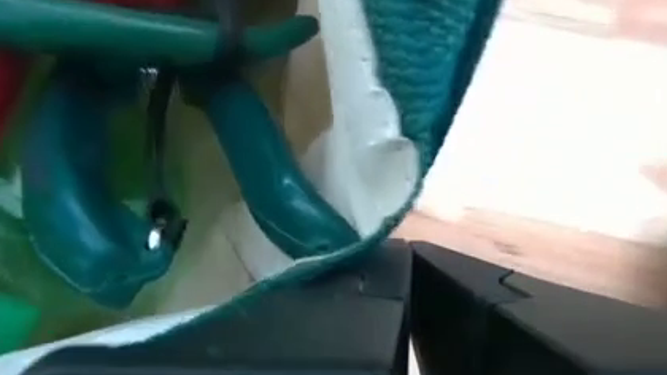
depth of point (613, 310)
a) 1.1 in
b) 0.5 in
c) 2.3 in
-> c
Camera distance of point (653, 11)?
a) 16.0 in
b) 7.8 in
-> b
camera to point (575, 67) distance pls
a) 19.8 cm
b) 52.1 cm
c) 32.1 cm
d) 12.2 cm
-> a
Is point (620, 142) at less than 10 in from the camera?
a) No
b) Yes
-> b
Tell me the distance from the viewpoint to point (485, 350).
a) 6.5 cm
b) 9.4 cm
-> a
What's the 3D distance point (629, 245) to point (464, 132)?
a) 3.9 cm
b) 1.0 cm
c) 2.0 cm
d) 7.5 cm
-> d
